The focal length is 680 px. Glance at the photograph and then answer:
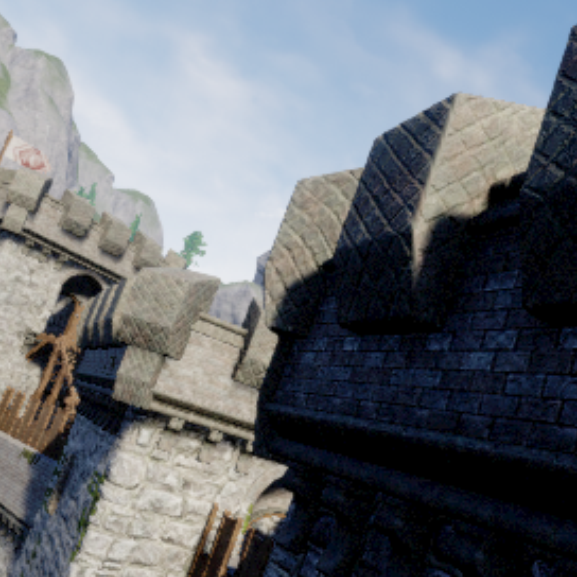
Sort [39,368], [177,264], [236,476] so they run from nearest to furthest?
[236,476]
[39,368]
[177,264]

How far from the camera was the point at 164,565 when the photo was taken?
1686 centimetres

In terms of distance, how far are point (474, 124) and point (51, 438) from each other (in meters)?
31.5

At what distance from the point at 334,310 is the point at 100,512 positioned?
11754 millimetres

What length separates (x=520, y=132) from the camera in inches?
216

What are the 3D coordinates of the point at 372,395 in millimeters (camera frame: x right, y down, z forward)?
(722, 913, 5642)

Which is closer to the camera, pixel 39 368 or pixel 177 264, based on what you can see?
pixel 39 368

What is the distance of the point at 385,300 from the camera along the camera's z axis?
17.7 feet

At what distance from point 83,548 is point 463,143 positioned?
14612mm

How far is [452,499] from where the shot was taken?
420 centimetres

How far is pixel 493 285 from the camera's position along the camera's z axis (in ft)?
15.4

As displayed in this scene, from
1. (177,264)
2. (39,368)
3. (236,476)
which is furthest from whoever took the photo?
(177,264)

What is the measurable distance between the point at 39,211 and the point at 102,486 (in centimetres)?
2637

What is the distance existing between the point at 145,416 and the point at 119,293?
3.69 m

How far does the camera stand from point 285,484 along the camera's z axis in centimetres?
685

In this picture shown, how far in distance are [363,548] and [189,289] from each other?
11.6m

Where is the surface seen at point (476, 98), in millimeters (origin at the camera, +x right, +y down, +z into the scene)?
(1498, -1475, 5349)

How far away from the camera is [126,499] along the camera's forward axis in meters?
16.7

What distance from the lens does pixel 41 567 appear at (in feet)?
65.5

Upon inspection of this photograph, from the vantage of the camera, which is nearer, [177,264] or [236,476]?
[236,476]

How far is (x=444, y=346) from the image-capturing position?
16.2ft

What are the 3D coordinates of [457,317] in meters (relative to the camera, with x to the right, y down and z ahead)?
(1.27, 0.22, 4.94)
